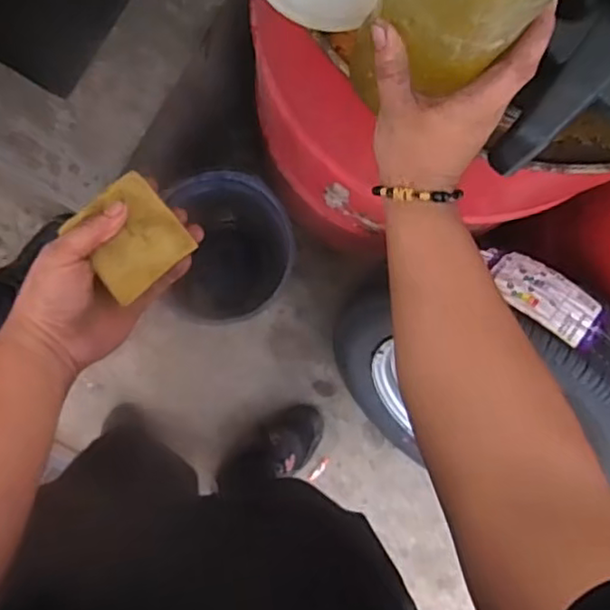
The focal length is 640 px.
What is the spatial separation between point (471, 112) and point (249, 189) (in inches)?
29.47

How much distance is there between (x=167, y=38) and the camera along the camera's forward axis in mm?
928

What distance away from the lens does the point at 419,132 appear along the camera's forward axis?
0.431 m

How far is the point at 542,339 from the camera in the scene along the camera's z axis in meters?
0.892

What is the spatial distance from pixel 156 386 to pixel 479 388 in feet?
3.595

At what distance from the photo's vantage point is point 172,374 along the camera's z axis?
140.5 centimetres

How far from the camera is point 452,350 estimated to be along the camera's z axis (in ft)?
1.375

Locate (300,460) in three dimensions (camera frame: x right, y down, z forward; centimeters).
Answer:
(-1.1, 33.0, 136.6)

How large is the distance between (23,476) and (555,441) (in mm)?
326

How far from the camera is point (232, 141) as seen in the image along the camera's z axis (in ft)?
4.701

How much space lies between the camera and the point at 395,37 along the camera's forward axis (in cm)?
40.6

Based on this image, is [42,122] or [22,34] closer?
[42,122]

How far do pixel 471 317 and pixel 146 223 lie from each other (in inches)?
9.74

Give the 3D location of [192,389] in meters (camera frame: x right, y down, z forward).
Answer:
(-0.247, 0.186, 1.411)

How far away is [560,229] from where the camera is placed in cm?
106.6

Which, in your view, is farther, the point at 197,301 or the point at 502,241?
the point at 197,301

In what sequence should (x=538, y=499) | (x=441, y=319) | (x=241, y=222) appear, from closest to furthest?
(x=538, y=499)
(x=441, y=319)
(x=241, y=222)

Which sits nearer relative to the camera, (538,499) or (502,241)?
(538,499)

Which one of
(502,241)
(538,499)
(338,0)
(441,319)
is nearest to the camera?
(538,499)

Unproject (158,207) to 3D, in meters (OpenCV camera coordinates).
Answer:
(-0.111, -0.074, 0.489)

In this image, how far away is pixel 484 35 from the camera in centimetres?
36.7

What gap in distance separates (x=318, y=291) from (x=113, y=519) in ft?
2.719

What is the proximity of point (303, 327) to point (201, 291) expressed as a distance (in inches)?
9.16
